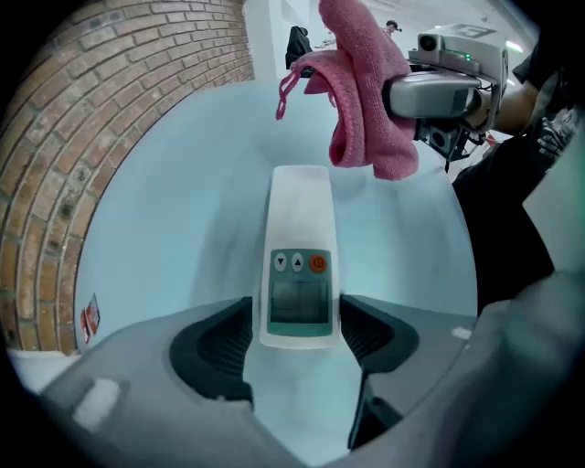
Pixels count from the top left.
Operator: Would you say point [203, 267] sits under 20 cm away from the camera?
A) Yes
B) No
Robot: A
